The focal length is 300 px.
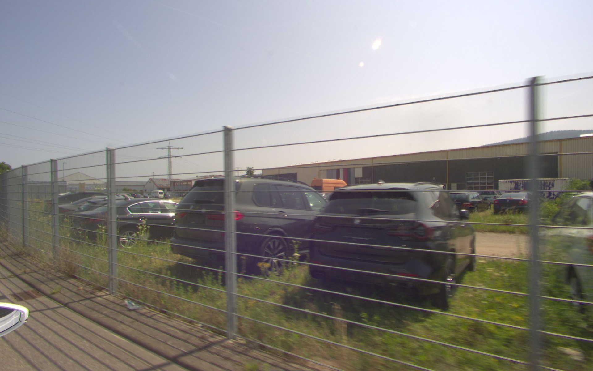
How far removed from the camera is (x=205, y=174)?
3140 millimetres

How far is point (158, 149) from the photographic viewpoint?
3611 millimetres

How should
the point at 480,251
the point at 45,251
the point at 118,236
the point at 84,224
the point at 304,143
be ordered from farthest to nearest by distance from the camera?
the point at 480,251, the point at 45,251, the point at 84,224, the point at 118,236, the point at 304,143

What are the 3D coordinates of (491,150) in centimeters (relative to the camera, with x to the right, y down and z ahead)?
(3082, -616, 4801)

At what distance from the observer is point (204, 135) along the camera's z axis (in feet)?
10.6

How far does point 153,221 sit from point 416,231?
10.6ft

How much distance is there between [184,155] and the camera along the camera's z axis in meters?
3.42

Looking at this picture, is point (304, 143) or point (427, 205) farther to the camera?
point (304, 143)

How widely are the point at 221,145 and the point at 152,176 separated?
1.24m

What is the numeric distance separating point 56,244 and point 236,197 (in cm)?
503

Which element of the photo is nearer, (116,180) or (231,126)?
(231,126)

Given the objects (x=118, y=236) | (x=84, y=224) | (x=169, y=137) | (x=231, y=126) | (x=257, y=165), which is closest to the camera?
(x=257, y=165)

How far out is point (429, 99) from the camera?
1969mm

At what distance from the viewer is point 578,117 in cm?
165

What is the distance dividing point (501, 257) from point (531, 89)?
27.2ft

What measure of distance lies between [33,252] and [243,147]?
6.80 metres

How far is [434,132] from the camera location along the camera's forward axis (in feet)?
6.73

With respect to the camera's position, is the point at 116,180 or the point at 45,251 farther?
the point at 45,251

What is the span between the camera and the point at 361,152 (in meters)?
2.31

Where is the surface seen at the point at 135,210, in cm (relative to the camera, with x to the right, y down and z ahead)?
(-218, 25, 409)

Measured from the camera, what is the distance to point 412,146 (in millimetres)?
2123

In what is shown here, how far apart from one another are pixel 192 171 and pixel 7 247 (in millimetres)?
8254

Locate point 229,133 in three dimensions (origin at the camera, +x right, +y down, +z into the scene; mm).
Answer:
(-679, -559, 3050)
